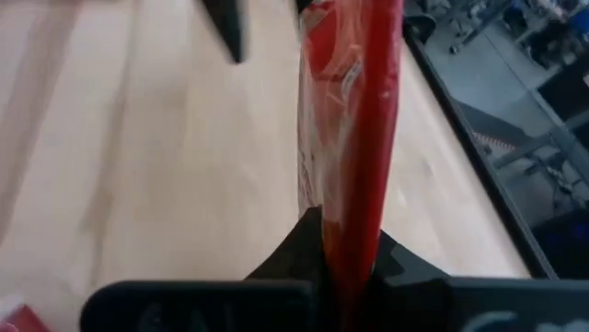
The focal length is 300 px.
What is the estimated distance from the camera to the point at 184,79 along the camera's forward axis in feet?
0.94

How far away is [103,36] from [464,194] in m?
0.47

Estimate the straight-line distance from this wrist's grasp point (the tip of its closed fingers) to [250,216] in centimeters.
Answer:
14.4

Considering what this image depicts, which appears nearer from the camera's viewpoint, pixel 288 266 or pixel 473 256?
pixel 288 266

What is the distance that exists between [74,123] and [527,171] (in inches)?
128.38

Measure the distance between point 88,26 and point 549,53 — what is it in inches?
188.21

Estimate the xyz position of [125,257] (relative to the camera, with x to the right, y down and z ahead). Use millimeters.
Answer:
(-107, 56, 186)

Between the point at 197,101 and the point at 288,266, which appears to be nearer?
the point at 288,266

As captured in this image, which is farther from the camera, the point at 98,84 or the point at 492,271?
the point at 492,271

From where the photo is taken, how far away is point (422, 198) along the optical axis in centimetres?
36.7

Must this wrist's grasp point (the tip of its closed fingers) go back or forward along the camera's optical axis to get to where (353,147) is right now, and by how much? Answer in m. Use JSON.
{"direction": "back", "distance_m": 0.046}

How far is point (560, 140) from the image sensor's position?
8.465ft

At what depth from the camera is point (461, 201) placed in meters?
0.41

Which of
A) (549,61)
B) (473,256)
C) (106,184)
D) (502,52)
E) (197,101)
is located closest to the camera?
(106,184)

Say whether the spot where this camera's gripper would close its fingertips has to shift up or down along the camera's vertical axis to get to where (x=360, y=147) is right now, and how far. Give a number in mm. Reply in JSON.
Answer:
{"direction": "up", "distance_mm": 23}

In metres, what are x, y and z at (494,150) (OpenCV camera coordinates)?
(1.772, -0.151, 2.637)

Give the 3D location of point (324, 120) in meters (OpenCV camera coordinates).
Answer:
(0.008, -0.013, 0.082)

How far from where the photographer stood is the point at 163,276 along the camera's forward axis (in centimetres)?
19.1

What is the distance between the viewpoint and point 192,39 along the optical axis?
32.1cm

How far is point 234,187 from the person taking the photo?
250 millimetres

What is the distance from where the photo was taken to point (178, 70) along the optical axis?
0.29 metres

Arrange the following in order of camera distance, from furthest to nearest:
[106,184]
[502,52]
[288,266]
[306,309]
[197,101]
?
1. [502,52]
2. [197,101]
3. [106,184]
4. [288,266]
5. [306,309]

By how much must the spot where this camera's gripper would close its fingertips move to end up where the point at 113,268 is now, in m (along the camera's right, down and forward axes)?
(-0.121, 0.043, 0.071)

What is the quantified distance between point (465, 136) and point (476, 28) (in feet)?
13.43

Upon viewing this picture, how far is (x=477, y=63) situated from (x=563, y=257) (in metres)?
2.78

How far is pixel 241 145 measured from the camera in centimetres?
27.7

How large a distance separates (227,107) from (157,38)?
100mm
